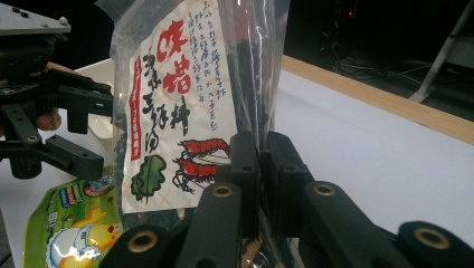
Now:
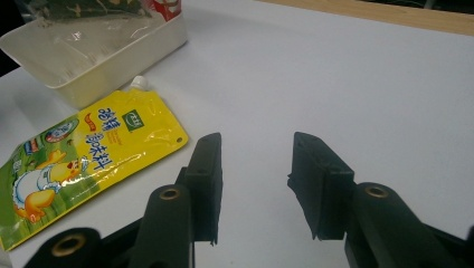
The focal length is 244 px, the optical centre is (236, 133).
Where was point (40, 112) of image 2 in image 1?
hidden
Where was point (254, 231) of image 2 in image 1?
out of view
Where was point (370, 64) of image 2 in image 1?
[405, 164]
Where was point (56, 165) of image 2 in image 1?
[96, 226]
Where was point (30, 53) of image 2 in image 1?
hidden
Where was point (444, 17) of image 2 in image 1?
[465, 126]
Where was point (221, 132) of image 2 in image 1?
hidden
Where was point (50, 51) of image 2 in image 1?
hidden
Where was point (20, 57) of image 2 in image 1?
hidden
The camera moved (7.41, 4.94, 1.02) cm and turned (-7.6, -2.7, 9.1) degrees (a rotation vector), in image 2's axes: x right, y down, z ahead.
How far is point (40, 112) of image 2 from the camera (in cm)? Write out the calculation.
Match in image 1: hidden, so can't triangulate
Estimated depth ≈ 36.9 cm
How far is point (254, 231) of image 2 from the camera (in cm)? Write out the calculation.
Match in image 1: out of view, so can't triangulate
Estimated depth ≈ 20.0 cm
